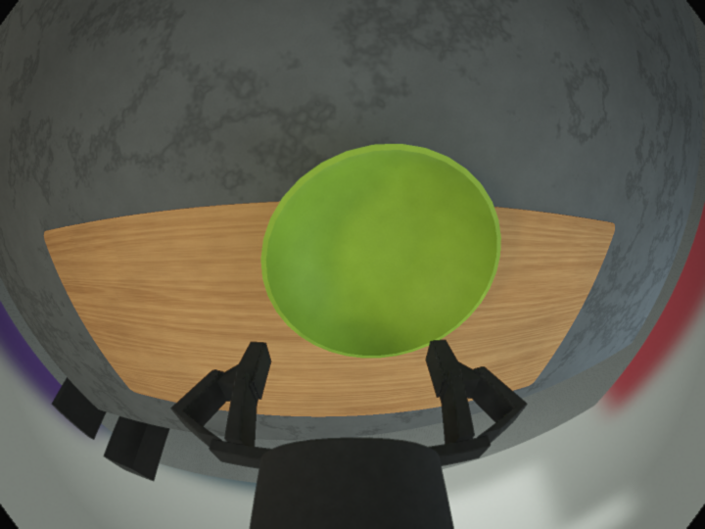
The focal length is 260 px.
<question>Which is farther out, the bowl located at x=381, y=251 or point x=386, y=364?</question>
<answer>point x=386, y=364</answer>
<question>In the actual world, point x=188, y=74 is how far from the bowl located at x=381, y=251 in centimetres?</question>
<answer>18.2 cm</answer>
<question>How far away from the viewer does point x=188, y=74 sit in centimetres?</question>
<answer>11.6 cm</answer>
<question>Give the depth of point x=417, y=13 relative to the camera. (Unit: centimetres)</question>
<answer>10.7 cm</answer>
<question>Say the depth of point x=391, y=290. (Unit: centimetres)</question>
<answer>20.3 cm</answer>
